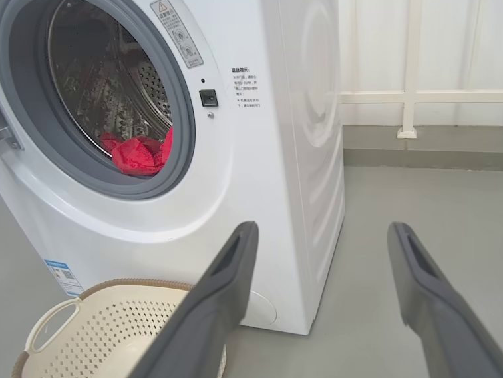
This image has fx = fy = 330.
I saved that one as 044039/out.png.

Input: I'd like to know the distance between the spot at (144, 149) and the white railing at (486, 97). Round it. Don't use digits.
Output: One hundred sixteen centimetres.
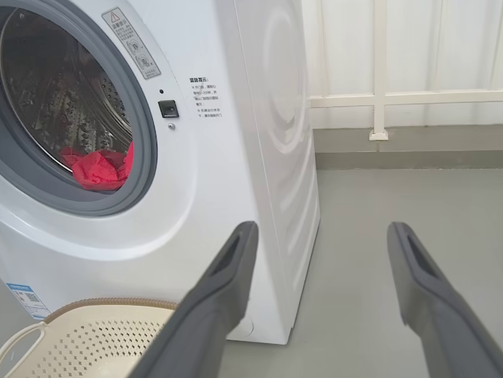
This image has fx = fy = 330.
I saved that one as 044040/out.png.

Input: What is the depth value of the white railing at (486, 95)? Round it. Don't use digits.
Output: One hundred eight centimetres.
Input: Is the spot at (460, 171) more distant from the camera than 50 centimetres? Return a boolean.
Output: True
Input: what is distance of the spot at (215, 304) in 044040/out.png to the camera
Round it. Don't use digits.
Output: Eight centimetres.
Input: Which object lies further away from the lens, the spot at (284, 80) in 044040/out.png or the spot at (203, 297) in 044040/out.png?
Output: The spot at (284, 80) in 044040/out.png.
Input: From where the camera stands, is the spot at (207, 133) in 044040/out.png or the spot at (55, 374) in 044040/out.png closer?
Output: The spot at (207, 133) in 044040/out.png.
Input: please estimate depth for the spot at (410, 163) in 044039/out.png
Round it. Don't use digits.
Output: One hundred fifteen centimetres.
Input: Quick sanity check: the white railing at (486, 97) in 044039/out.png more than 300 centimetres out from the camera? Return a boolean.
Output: False
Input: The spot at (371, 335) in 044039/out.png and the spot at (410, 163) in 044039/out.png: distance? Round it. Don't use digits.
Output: Seventy-six centimetres.
